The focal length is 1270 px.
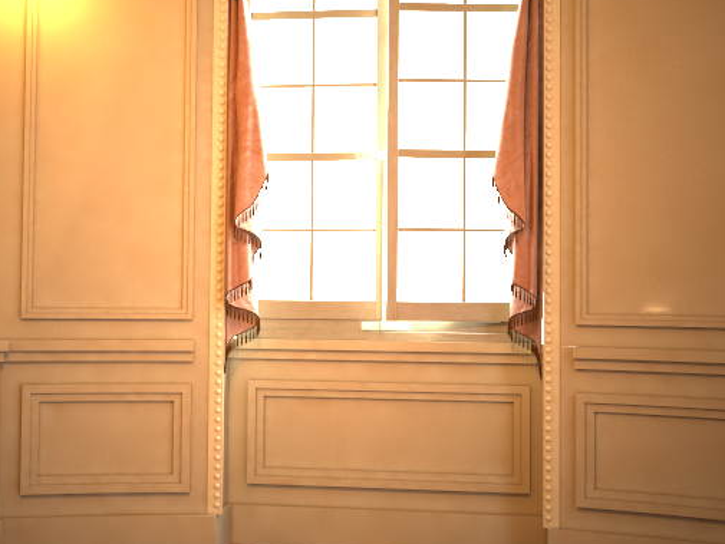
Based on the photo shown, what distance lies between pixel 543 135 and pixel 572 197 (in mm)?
281

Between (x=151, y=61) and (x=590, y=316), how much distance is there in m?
2.07

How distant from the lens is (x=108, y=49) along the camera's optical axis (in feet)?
17.1

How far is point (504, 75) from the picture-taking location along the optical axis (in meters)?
5.38

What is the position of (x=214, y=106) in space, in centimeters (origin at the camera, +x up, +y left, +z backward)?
(69, 62, -528)

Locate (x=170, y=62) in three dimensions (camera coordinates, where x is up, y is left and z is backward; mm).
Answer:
(876, 804, -5265)

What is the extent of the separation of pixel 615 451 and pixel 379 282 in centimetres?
120

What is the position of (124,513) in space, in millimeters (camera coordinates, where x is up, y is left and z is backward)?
(-988, 979, -5216)

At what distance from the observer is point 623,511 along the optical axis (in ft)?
16.4

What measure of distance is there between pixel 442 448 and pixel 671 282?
121cm

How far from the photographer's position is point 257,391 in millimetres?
5508

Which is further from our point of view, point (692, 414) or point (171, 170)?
point (171, 170)

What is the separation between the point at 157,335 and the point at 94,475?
0.62 meters

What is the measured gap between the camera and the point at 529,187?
5087 millimetres

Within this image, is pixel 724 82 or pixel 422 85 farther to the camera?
pixel 422 85

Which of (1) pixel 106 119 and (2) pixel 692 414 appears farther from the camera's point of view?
(1) pixel 106 119

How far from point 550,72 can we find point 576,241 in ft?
2.26

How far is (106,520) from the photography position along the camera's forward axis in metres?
5.17

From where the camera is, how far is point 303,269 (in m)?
5.51

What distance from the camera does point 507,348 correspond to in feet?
17.5

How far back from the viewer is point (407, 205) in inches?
211
